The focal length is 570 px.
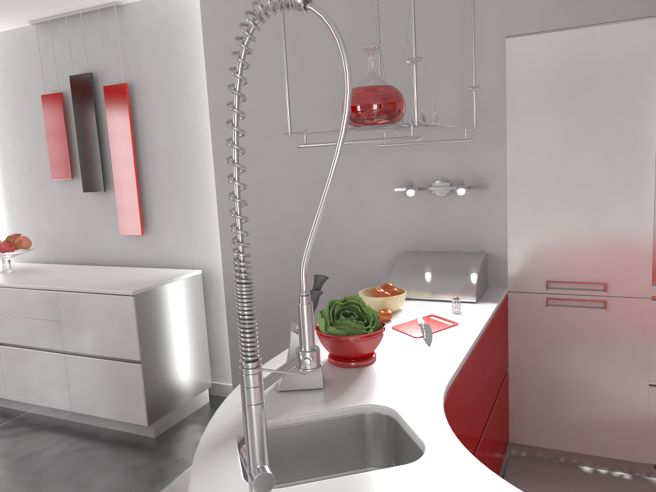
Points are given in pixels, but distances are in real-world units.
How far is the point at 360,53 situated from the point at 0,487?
283 cm

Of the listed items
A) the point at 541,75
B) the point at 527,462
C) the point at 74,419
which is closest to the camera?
the point at 541,75

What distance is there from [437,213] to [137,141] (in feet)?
7.04

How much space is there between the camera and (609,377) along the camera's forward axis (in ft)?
8.48

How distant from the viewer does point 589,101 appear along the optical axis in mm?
2445

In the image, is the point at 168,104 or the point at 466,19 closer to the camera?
the point at 466,19

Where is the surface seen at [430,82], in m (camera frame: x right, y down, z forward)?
(0.49, -0.78, 2.72)

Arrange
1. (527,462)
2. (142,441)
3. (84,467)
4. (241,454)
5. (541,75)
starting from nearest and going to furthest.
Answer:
(241,454), (541,75), (527,462), (84,467), (142,441)

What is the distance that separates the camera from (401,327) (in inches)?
85.8

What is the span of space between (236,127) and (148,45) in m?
3.08

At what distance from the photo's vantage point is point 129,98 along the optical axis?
378cm

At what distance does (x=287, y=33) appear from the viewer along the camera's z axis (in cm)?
299

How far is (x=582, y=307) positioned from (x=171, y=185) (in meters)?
2.57

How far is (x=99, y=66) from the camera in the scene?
3839 millimetres

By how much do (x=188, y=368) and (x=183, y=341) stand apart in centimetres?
18

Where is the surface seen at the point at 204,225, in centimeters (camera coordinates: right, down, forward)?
(-80, -13, 368)

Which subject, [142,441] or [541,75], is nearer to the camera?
[541,75]

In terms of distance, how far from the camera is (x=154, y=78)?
3.66 metres

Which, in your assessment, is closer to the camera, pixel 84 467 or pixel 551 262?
pixel 551 262

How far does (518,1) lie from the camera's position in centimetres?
250

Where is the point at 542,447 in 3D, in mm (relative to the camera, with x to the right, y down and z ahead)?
(1047, 981, 2767)

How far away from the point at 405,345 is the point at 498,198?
1.04 metres

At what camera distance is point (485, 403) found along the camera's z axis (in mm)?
2208
